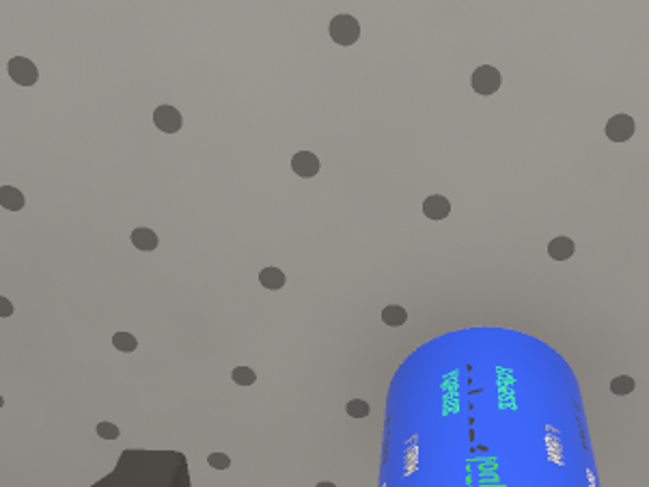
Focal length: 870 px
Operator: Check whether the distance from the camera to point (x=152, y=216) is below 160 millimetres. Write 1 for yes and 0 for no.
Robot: 0
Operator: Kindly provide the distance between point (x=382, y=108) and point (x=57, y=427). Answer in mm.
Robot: 188
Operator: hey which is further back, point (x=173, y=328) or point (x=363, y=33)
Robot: point (x=173, y=328)
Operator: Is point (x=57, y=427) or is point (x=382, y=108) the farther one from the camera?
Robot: point (x=57, y=427)
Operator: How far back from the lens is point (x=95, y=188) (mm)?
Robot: 306
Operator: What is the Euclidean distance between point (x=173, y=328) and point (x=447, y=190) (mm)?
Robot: 115
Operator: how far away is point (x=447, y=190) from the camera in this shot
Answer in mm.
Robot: 290
